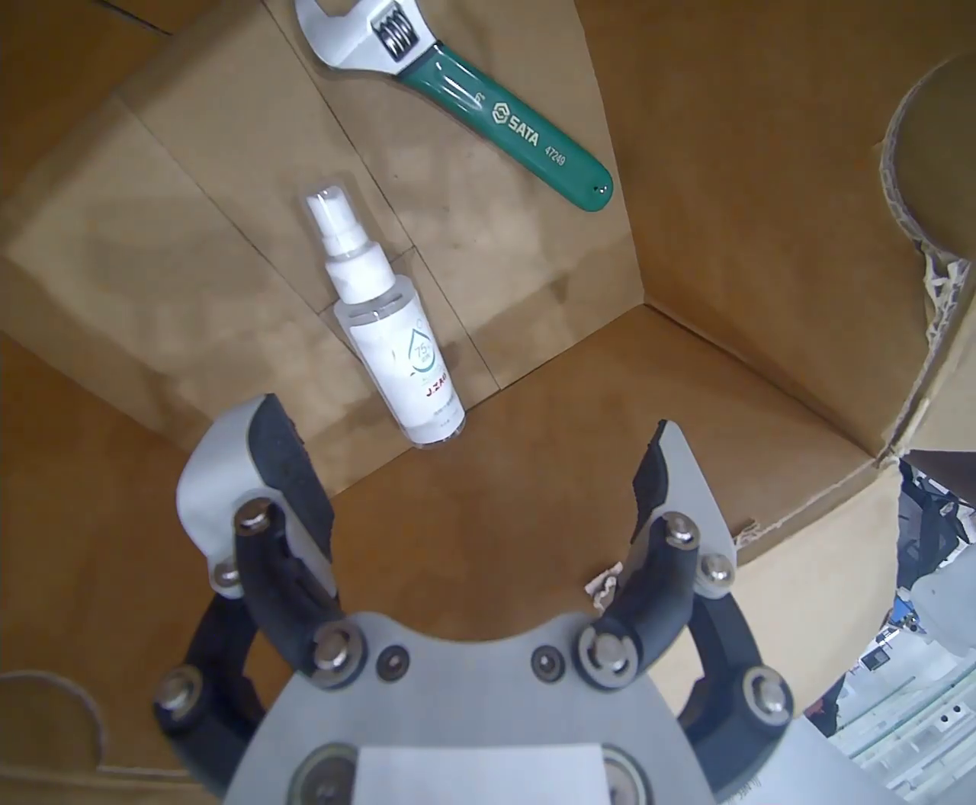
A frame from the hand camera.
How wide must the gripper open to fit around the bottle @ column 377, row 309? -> Approx. 3.8 cm.
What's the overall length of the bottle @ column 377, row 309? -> Approx. 13.7 cm.
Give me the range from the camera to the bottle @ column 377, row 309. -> Approx. 16.7 cm.
